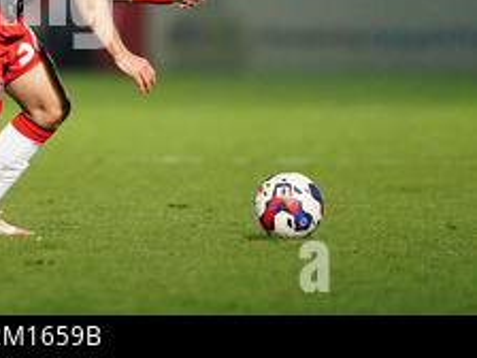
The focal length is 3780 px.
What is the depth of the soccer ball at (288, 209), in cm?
1620.3
